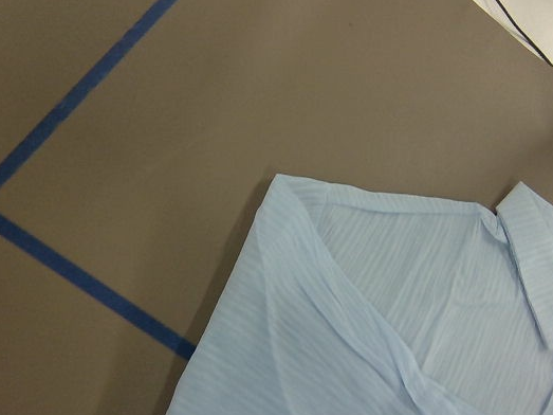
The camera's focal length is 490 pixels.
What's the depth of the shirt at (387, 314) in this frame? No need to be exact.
14 in.
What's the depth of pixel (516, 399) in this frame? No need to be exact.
15 in.
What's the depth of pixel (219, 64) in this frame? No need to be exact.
14 in.
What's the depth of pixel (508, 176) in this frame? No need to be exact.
17 in.
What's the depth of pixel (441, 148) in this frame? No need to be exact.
16 in.
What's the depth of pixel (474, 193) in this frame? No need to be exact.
16 in.
